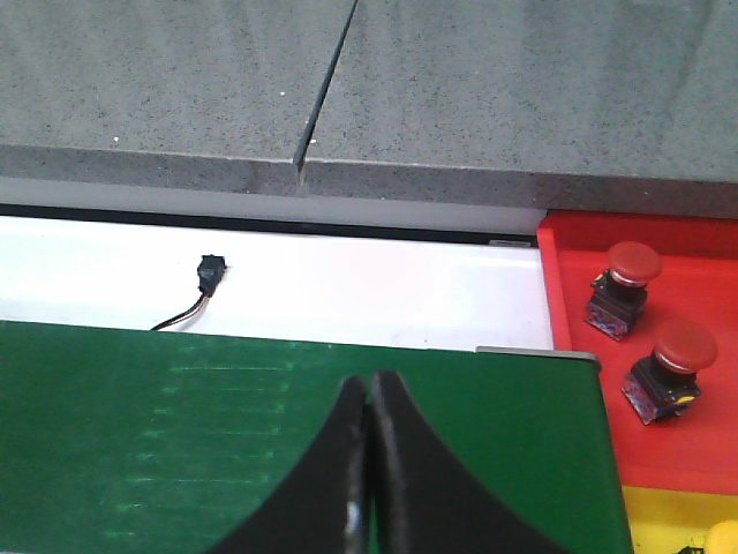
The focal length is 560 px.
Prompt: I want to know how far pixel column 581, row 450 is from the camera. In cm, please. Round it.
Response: 32 centimetres

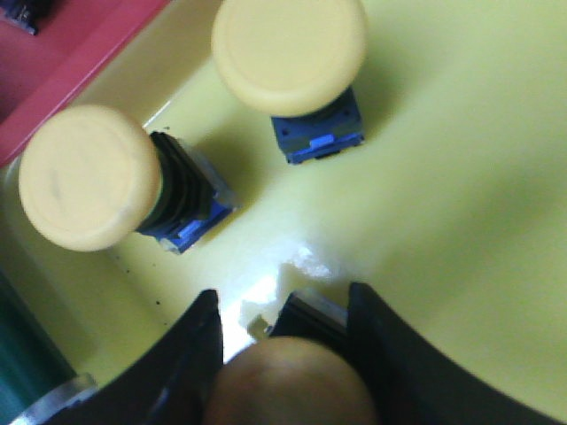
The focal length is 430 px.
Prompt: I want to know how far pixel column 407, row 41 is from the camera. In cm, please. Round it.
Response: 18 centimetres

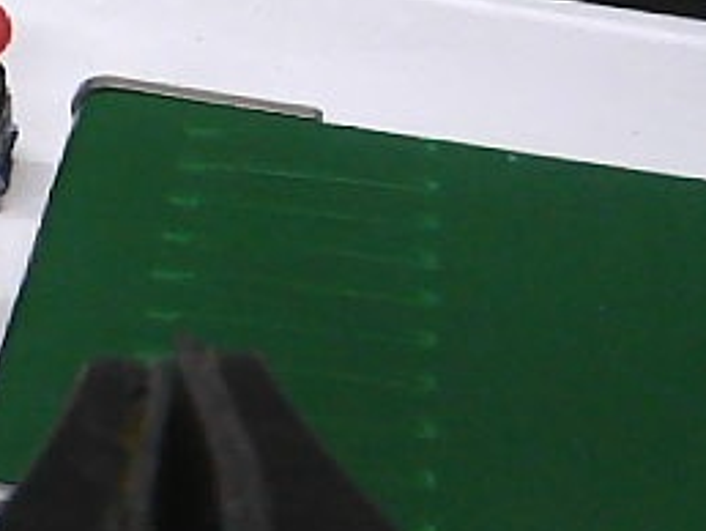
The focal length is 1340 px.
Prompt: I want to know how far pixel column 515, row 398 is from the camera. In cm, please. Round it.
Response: 38 centimetres

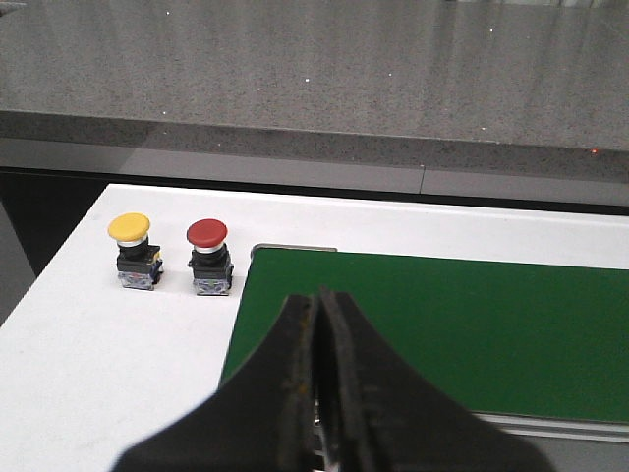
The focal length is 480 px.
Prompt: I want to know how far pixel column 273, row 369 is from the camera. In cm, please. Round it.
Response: 8 centimetres

